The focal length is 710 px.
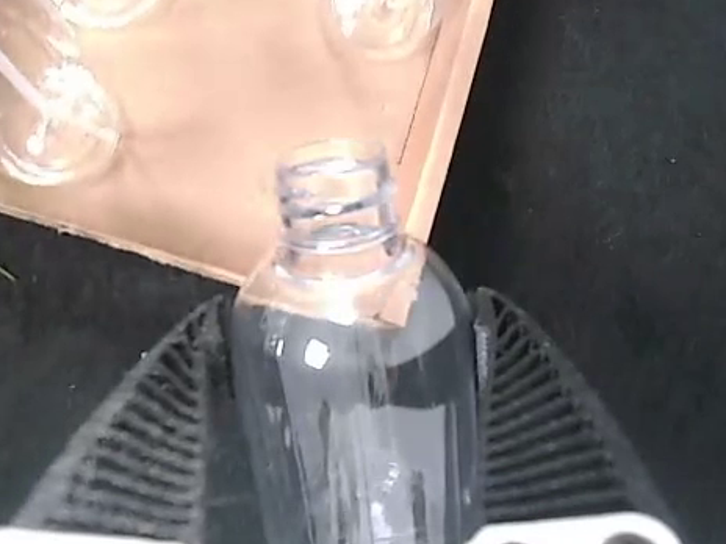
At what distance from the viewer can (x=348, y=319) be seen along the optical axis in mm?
126

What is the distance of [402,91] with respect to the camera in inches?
9.11

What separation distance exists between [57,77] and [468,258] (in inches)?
5.56

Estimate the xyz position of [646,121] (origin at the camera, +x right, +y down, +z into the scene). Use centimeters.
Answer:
(9.7, -5.1, 23.8)

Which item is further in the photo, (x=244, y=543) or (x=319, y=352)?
(x=244, y=543)

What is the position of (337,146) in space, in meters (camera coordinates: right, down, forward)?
(-0.008, -0.041, 0.228)

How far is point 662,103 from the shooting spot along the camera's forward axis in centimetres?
23.9

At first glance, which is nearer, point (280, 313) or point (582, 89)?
point (280, 313)

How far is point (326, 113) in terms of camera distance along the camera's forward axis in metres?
0.229

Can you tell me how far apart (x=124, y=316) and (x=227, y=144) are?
0.203 feet

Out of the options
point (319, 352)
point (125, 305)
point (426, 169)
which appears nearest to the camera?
point (319, 352)

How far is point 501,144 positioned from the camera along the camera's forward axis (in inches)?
9.20

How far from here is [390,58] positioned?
232 millimetres

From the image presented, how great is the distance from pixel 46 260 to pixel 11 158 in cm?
3.3

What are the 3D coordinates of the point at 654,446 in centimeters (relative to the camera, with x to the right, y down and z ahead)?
(9.2, 5.5, 22.7)

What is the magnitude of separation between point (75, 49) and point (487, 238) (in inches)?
5.68

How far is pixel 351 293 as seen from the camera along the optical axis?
127 millimetres

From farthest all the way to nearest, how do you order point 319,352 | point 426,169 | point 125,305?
point 125,305 > point 426,169 > point 319,352

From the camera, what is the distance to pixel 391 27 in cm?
23.2

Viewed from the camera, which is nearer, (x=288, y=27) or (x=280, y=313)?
(x=280, y=313)

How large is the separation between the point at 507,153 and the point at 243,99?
0.291 feet

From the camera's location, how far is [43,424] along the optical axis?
21.4 centimetres

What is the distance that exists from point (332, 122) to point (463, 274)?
2.56 inches
